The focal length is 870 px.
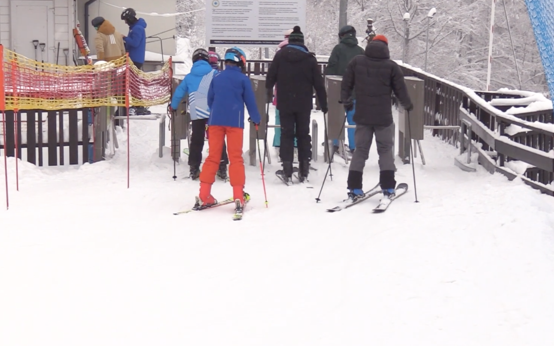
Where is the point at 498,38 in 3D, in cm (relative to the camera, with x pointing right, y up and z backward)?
(1077, 653, -4206)

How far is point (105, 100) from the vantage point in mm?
11719

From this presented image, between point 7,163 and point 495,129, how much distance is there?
6110mm

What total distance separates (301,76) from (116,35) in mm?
5983

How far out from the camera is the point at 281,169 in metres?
10.7

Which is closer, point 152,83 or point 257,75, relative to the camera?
point 152,83

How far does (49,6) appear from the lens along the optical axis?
19420mm

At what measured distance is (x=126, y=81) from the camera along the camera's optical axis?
11018 mm

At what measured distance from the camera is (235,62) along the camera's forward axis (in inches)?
360

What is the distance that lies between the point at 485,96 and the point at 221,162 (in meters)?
4.78

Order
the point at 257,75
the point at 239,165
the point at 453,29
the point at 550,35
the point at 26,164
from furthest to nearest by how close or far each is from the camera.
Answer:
the point at 453,29 → the point at 257,75 → the point at 26,164 → the point at 239,165 → the point at 550,35

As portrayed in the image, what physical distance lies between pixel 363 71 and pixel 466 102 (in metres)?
3.64

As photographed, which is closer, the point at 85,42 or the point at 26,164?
the point at 26,164

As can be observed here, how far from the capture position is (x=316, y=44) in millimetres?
49140

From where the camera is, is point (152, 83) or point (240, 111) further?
point (152, 83)

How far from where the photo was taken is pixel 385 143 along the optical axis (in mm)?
9280

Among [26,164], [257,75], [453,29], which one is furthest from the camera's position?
[453,29]

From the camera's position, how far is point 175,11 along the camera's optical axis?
25.5m

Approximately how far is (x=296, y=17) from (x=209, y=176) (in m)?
8.78

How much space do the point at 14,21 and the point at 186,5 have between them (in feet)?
101

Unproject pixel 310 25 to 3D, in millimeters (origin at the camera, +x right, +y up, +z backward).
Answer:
(1898, 8454, -49463)

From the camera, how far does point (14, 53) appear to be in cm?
1017

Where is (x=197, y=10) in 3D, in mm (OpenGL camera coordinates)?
(-2968, 6089, -32337)
